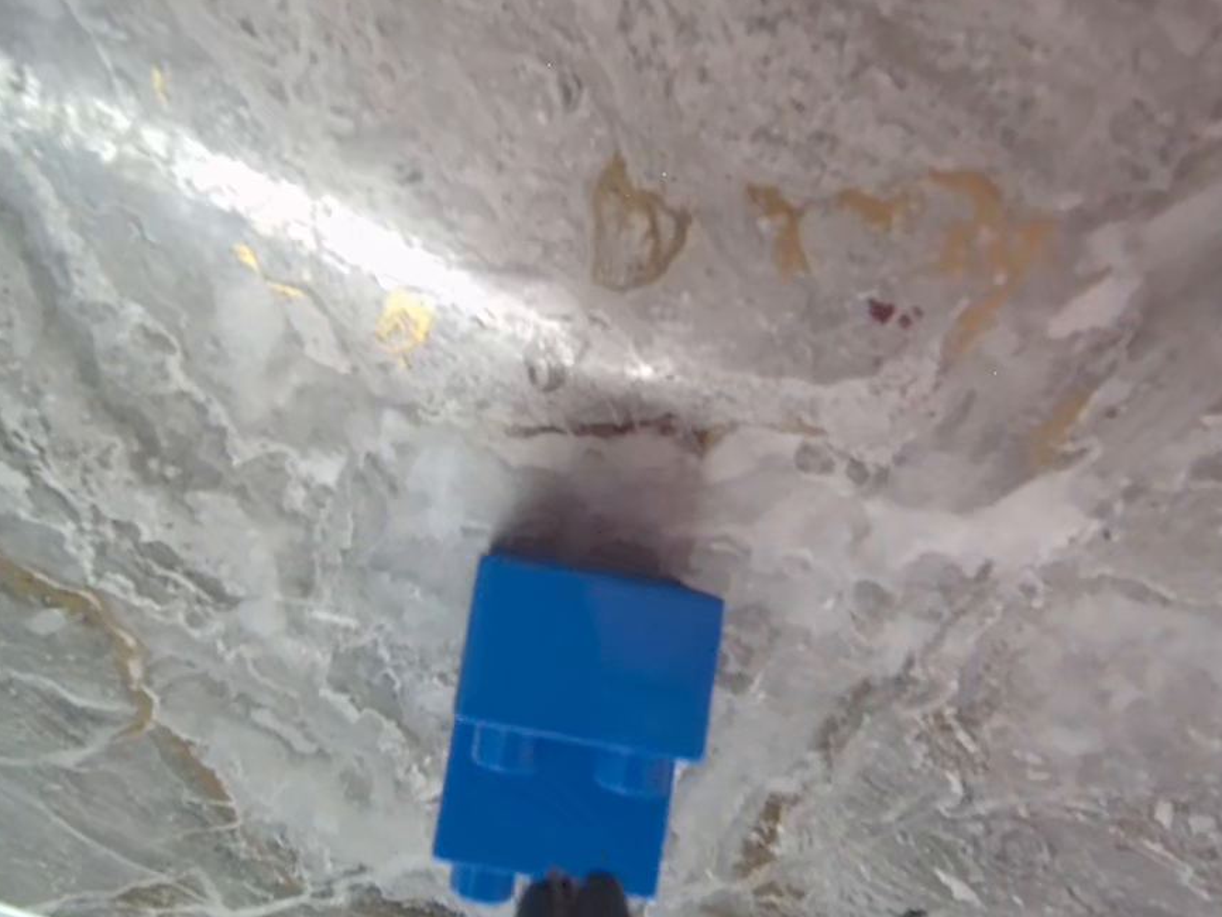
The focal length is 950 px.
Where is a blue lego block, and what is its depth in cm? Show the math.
Position in the image: (589, 652)
Opposite edges: (456, 723), (692, 760)
Size in the image = √((692 − 456)² + (760 − 723)²) = 239 px
Actual size ≈ 3.4 cm
Depth = focal length × actual size / size in the image = 950 × 3.4 / 239 = 13.5 cm
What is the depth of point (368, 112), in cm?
11.9
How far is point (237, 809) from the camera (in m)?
0.186
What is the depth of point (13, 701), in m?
0.176
